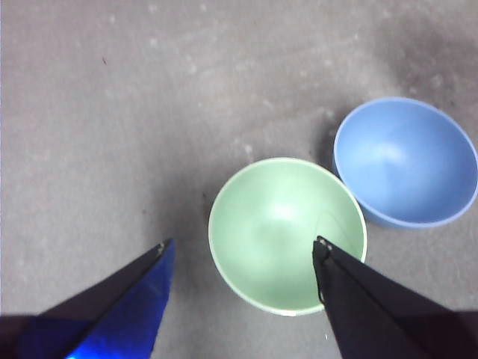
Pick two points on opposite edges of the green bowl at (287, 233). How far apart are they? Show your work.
True size ≈ 15.3 cm
Opposite edges: (234, 292), (334, 175)
Size in the image = √((334 - 234)² + (292 - 175)²) = 154 px
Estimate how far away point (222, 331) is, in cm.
35.8
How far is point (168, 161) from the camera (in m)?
0.445
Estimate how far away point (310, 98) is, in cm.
48.9
